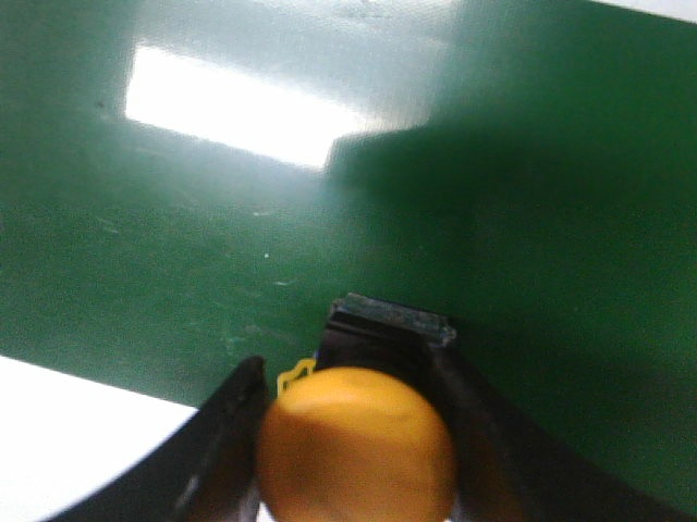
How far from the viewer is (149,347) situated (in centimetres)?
17.8

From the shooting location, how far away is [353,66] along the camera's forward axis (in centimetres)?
15.6

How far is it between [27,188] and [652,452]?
21.3 cm

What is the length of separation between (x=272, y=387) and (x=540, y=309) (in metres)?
0.088

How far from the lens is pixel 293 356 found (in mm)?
173

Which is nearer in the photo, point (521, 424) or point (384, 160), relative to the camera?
point (521, 424)

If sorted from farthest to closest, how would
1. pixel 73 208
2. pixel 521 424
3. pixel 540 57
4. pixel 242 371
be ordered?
pixel 73 208
pixel 540 57
pixel 242 371
pixel 521 424

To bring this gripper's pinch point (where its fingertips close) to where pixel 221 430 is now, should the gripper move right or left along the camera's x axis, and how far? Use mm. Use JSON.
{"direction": "left", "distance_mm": 22}

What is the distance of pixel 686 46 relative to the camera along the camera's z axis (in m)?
0.147

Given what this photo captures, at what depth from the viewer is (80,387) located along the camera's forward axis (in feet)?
0.814

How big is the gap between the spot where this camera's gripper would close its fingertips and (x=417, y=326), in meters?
0.021

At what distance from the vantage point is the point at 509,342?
0.165 metres

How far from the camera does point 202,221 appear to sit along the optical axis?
169 millimetres

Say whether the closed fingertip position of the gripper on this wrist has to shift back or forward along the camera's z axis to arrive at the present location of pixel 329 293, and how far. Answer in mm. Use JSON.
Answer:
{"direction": "forward", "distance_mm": 51}

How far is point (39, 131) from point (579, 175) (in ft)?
0.542

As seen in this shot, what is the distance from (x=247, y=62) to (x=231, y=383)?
100 mm

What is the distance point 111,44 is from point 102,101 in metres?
0.017

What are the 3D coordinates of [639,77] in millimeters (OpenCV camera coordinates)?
(81, -47, 149)

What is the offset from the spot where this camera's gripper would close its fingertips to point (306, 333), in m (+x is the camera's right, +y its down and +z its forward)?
(-0.015, -0.005, 0.054)

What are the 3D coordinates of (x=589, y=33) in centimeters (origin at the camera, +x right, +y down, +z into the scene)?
(6.7, -5.9, 14.8)

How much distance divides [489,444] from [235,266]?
0.110 meters

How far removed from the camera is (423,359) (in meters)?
0.114

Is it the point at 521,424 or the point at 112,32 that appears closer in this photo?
the point at 521,424

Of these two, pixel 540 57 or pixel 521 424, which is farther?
pixel 540 57

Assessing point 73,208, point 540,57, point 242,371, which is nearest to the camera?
point 242,371

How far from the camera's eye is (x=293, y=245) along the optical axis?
167 millimetres

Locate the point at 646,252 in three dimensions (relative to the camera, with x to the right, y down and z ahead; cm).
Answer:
(8.7, 0.1, 15.7)
